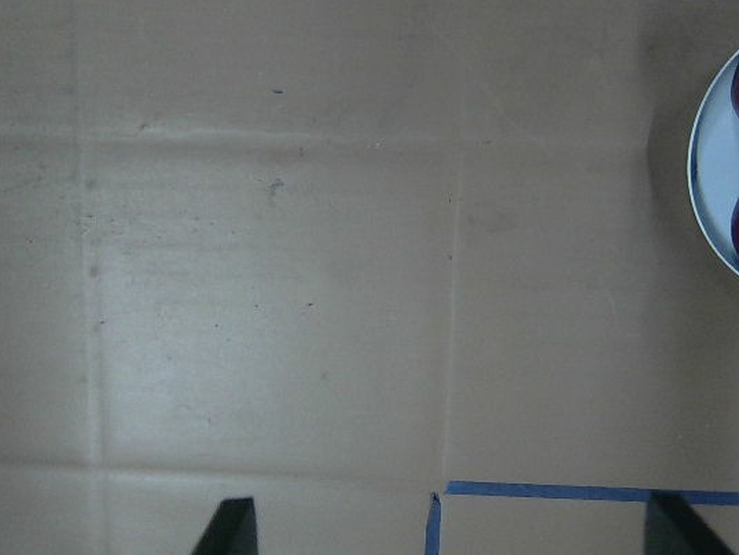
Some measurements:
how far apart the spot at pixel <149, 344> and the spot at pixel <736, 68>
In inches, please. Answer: 16.2 inches.
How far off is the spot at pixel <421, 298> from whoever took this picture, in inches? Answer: 16.9 inches.
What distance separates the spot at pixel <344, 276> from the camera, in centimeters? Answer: 43.0 centimeters.
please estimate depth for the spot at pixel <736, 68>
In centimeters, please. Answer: 36.4 centimeters.
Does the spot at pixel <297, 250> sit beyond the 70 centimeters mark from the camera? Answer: Nope.
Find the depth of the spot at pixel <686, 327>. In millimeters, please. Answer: 418 millimeters.
